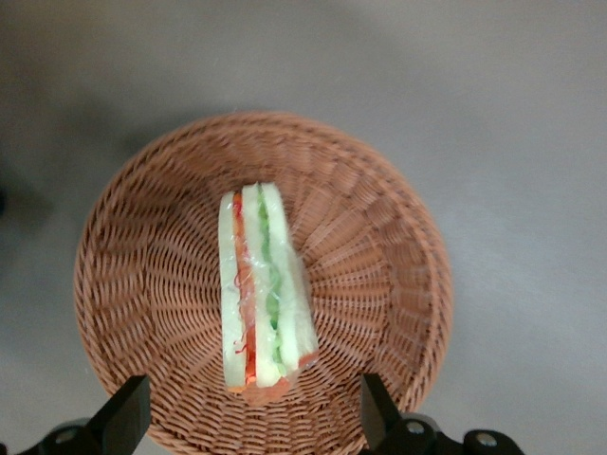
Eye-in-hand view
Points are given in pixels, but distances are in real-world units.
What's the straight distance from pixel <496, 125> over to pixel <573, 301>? Roughly 6.6 inches
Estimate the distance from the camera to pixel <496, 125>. Roughly 11.9 inches
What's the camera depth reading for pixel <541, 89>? Roughly 11.7 inches
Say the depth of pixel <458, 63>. Roughly 11.7 inches
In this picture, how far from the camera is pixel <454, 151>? Roughly 12.1 inches
